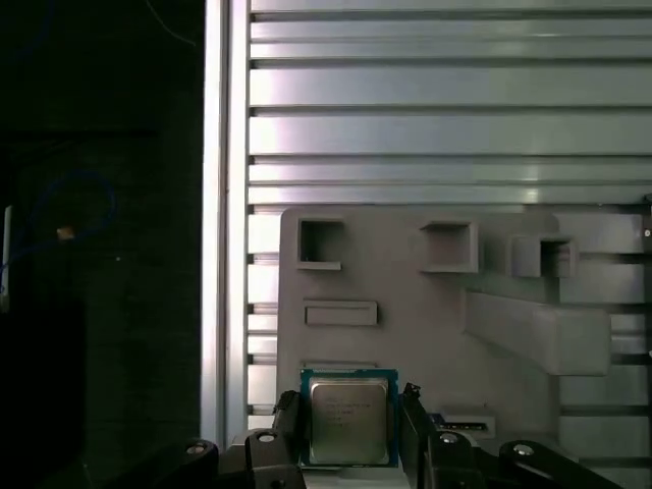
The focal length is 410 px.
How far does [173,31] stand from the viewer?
4.006 ft

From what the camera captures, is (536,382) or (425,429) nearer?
(425,429)

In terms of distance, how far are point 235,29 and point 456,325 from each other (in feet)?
0.984

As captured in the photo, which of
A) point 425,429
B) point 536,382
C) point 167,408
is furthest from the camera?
point 167,408

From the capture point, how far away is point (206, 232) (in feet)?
1.070

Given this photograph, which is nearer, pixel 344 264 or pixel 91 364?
pixel 344 264

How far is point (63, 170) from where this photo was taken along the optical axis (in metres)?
1.211

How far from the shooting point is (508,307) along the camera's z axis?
227mm

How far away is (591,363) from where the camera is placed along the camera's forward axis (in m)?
0.172

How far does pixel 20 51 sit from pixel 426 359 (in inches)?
60.83

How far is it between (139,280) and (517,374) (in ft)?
3.678

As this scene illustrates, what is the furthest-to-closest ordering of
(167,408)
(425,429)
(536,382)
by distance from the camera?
1. (167,408)
2. (536,382)
3. (425,429)

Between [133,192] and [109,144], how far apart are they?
0.167 metres

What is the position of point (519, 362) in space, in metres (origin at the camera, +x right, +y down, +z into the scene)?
(0.151, 0.087, 0.311)

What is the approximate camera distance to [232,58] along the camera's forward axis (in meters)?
0.332

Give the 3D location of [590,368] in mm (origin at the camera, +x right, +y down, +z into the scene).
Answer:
(115, 51, 172)

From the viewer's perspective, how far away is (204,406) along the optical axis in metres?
0.320

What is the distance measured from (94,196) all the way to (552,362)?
1316 millimetres

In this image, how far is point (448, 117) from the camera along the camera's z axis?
1.073ft

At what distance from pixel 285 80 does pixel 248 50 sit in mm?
40

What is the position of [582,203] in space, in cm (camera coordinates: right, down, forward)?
(20.7, -3.8, 32.1)

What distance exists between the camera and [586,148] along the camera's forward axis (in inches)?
12.74

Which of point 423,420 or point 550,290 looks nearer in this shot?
point 423,420
